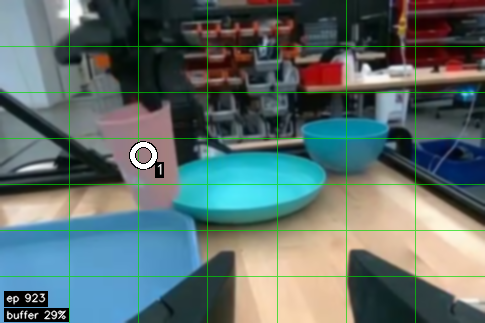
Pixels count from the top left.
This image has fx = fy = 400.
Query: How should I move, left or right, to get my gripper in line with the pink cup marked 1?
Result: left
